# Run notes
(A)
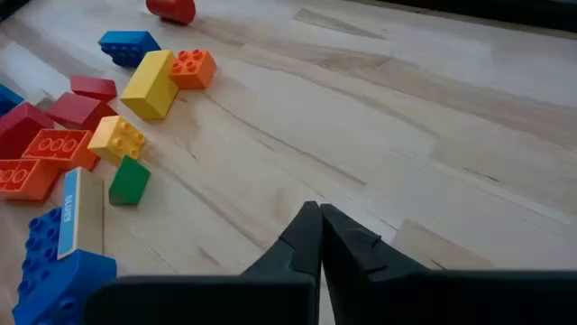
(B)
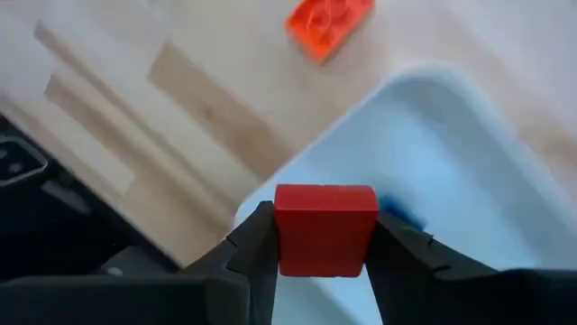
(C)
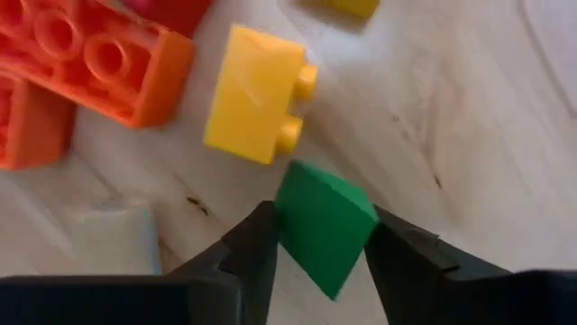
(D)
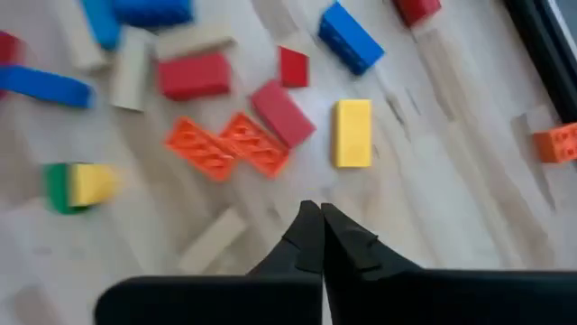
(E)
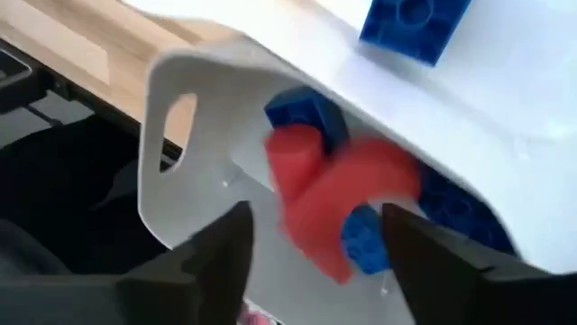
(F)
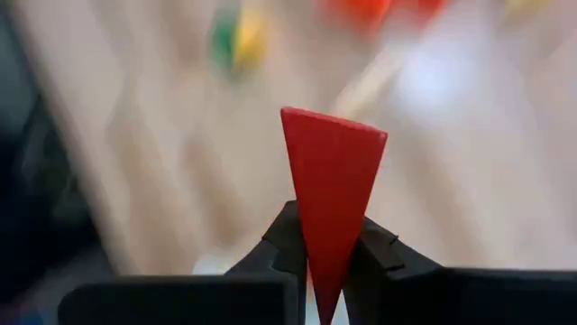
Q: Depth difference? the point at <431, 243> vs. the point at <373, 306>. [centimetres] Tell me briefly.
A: Roughly 21.4 cm farther from the camera.
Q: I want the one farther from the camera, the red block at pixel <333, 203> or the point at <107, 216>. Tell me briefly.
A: That would be the point at <107, 216>.
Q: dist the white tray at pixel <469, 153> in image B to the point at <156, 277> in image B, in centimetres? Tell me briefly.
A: 21.7 cm
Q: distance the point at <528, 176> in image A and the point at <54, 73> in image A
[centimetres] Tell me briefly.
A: They're about 50.6 cm apart.
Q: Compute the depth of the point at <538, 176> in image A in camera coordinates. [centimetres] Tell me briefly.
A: Its depth is about 16.9 cm.
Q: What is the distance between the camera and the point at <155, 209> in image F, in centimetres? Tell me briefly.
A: I'd estimate 36.5 cm.
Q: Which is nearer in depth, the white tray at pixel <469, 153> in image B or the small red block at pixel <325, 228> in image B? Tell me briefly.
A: The small red block is nearer.
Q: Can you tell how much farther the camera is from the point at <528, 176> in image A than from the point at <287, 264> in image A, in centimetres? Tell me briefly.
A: Estimated 10.8 cm.
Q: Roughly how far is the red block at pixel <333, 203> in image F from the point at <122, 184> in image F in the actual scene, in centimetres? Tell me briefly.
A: About 37.7 cm, straight-line.
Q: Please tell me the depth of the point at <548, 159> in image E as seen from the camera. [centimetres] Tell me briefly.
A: The camera is 11.8 cm from the point at <548, 159> in image E.
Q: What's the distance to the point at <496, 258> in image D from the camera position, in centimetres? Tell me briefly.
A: Roughly 29.6 cm from the viewpoint.
